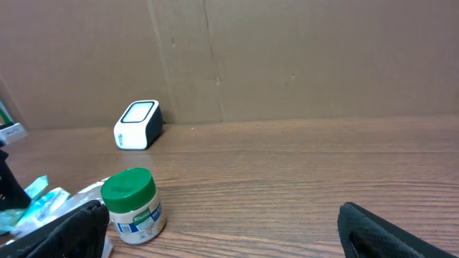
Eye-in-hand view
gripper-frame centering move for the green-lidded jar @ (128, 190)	12.5 centimeters left; 12.1 centimeters down.
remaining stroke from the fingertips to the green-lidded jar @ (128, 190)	15.8 centimeters.
